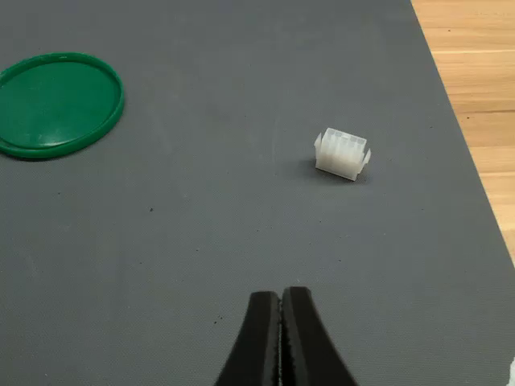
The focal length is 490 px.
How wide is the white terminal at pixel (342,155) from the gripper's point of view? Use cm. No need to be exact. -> 3cm
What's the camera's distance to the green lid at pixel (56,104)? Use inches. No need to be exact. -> 12in
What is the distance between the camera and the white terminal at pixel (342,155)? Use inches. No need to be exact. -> 11in
